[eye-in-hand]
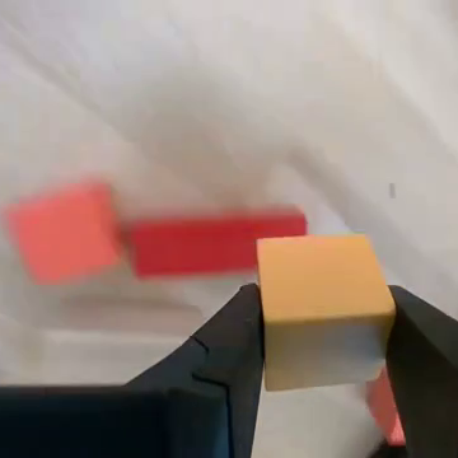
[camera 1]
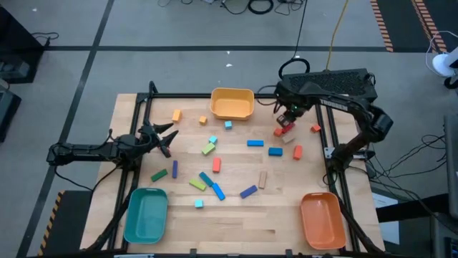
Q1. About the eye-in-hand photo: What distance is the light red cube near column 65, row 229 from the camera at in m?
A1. 0.149 metres

